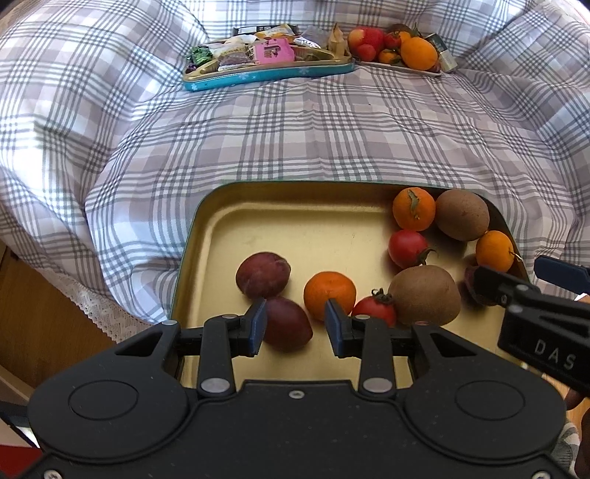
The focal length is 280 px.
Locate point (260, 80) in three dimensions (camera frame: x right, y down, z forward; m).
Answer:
(-0.062, -0.267, 0.398)

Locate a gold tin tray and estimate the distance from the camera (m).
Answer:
[288,228], 0.258 m

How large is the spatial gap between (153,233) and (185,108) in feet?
0.745

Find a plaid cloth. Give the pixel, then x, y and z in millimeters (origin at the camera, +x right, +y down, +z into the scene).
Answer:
(313,129), at (20, -137, 318)

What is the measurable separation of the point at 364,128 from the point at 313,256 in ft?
0.610

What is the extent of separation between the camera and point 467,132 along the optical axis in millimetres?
318

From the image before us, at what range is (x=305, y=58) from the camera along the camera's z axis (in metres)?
0.395

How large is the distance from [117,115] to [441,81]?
1.919 feet

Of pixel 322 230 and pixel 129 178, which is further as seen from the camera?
pixel 129 178

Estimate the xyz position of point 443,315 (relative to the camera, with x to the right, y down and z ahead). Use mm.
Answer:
(106, 54, 174)

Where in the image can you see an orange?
(329,294)

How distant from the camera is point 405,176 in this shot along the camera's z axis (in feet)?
0.875

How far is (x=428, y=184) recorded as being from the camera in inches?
10.12

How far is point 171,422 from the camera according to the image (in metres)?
0.044

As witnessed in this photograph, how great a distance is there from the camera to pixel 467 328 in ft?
0.670

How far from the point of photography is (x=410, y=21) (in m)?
0.429

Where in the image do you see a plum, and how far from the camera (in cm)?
(290, 324), 18.2 cm

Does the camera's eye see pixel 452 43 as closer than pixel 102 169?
No

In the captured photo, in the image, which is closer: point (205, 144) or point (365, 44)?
point (205, 144)

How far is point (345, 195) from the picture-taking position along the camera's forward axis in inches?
10.28

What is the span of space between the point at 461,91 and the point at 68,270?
759 mm
